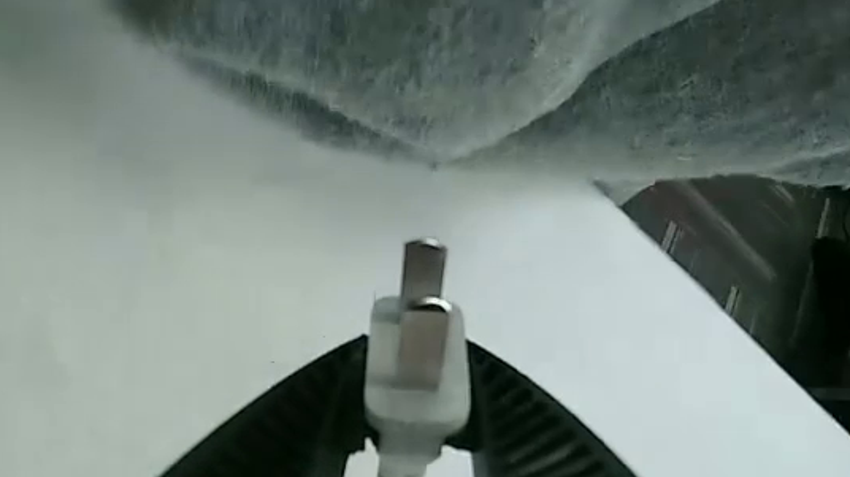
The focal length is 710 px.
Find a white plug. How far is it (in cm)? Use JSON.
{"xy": [417, 400], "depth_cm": 11.6}
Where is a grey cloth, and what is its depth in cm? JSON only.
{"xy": [611, 32], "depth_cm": 20.6}
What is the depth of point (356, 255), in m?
0.326
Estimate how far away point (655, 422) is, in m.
0.404
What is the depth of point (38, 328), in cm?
26.0
